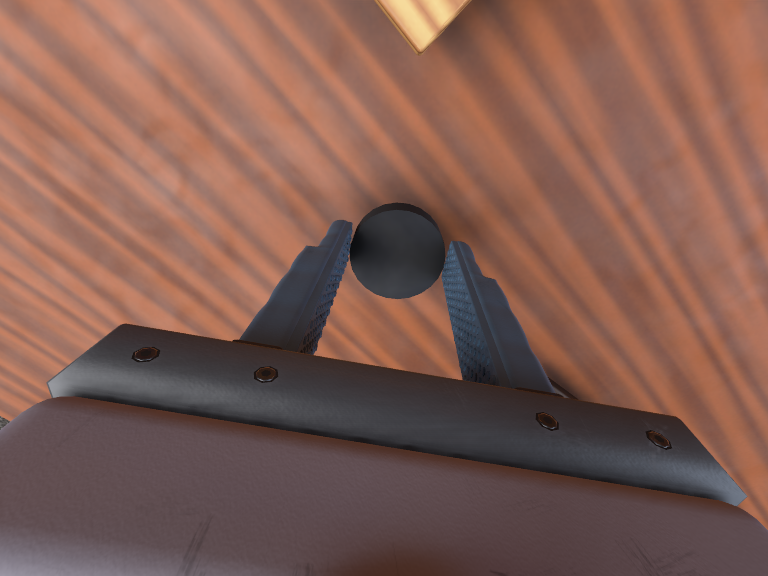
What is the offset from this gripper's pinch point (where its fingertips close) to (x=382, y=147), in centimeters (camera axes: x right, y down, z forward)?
(-0.9, -6.4, 1.1)

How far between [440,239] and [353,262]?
0.052 metres

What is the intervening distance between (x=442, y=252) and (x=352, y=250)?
52mm

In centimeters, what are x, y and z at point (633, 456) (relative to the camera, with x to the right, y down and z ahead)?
(4.9, 3.3, 6.9)

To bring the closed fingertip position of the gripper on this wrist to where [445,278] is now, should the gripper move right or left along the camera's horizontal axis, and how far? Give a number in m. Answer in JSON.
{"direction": "right", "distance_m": 0.025}

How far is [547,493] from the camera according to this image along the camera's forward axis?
5.8 centimetres

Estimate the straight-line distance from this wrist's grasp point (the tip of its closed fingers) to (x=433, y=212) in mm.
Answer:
47

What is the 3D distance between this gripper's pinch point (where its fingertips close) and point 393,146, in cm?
6.6

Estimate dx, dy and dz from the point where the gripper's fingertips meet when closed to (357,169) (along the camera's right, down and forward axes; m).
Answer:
(-0.025, -0.053, 0.018)

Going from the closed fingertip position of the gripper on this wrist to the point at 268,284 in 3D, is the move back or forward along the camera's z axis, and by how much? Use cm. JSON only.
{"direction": "forward", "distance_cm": 5.9}

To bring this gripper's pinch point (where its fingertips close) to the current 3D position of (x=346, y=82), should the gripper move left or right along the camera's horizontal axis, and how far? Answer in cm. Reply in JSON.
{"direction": "left", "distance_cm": 3.0}

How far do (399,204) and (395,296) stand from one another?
0.055 m

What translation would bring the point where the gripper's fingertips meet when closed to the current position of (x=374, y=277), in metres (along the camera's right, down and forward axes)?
(-0.014, 0.016, 0.001)

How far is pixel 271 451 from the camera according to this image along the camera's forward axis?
5.6 cm

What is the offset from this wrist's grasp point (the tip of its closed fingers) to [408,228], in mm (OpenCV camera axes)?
(5, -11, -13)

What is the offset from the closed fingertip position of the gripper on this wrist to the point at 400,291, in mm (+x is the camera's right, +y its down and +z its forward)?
(1, 24, 6)

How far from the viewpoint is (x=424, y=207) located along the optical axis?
9.22 inches

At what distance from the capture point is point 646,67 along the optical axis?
0.194 metres

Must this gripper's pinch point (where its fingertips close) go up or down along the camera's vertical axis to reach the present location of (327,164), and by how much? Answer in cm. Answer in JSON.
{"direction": "up", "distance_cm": 5.6}

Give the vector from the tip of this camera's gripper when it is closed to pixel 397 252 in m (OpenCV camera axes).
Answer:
(-0.001, 0.002, -0.007)
